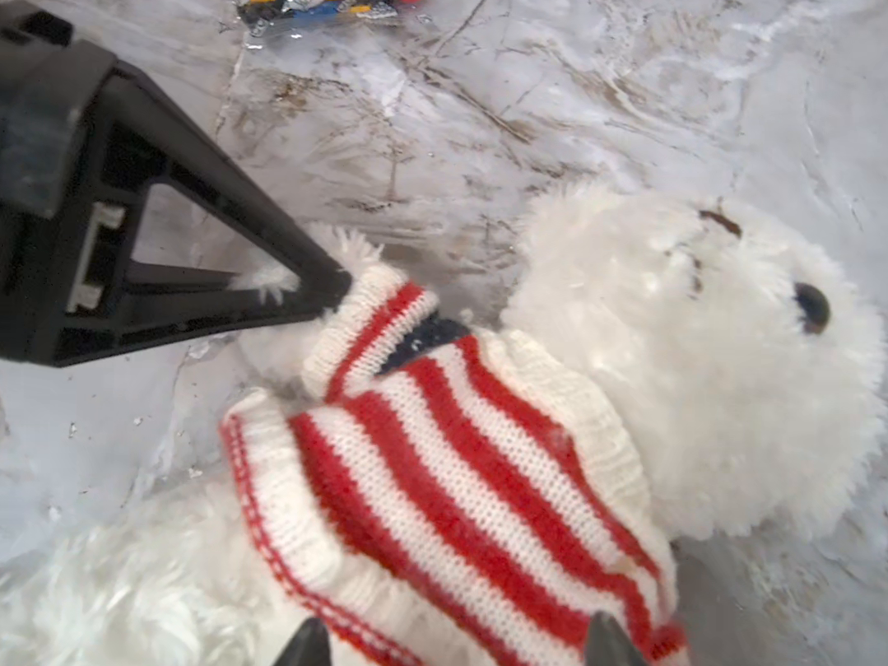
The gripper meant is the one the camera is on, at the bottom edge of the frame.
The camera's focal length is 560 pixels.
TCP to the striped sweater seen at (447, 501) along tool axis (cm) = 4.1
